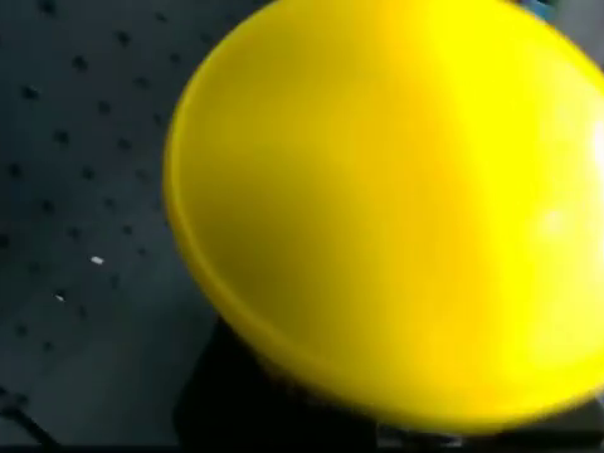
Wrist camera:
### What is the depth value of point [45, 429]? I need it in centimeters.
It's 22.9 centimeters away.

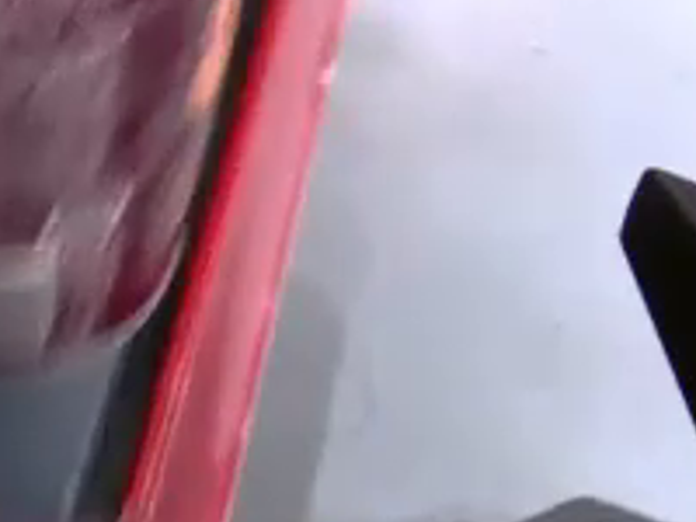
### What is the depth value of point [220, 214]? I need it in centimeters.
It's 24.2 centimeters away.

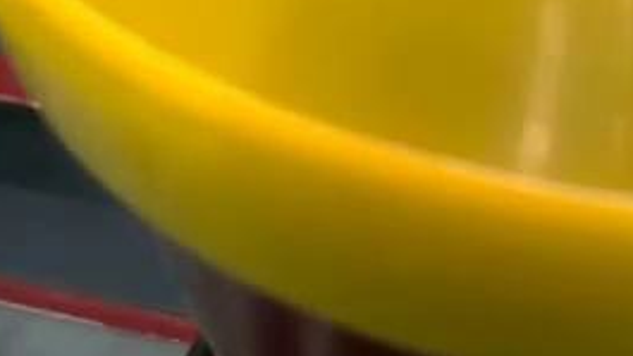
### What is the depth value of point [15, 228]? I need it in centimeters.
It's 104.3 centimeters away.

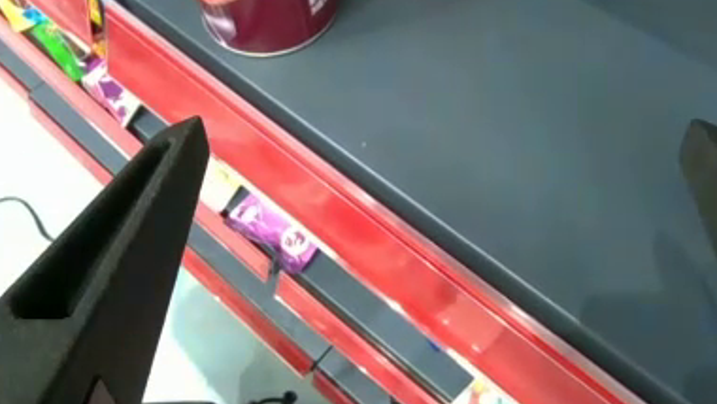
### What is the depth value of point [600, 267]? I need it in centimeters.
It's 22.8 centimeters away.

